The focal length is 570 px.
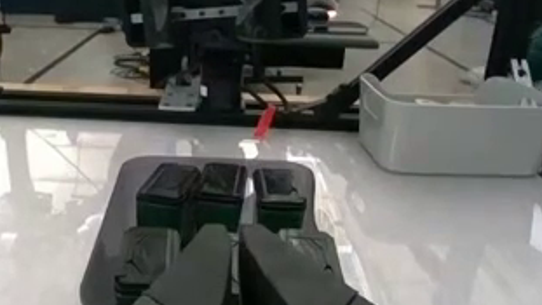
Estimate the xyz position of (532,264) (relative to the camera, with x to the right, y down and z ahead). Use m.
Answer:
(0.207, 0.090, 0.493)

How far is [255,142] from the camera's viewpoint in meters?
0.71

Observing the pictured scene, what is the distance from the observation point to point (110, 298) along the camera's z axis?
0.25 m

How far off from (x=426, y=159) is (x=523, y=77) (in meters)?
0.21

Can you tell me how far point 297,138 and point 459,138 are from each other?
190mm

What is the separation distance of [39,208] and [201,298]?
0.47 m

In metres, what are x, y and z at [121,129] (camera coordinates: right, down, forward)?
(-0.194, -0.029, 0.709)

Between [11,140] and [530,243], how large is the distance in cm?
55.4

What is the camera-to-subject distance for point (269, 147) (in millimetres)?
692

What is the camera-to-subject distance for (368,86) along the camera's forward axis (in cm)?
69.3

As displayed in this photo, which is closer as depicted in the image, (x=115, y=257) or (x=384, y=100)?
(x=115, y=257)

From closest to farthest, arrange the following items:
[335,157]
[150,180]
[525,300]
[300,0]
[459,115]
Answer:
1. [150,180]
2. [525,300]
3. [300,0]
4. [459,115]
5. [335,157]

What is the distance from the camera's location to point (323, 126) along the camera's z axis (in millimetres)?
770

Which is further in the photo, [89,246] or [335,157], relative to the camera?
[335,157]

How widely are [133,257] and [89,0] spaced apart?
877 mm

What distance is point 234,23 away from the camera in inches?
22.74

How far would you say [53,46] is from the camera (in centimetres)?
418.9

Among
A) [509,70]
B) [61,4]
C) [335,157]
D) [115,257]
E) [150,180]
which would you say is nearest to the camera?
[115,257]

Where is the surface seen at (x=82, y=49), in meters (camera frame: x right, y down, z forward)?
(-1.446, -0.789, 4.167)

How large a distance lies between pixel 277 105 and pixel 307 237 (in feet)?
1.61

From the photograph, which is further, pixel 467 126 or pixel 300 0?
pixel 467 126

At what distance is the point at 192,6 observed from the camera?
0.57 metres

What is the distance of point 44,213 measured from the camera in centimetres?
48.5
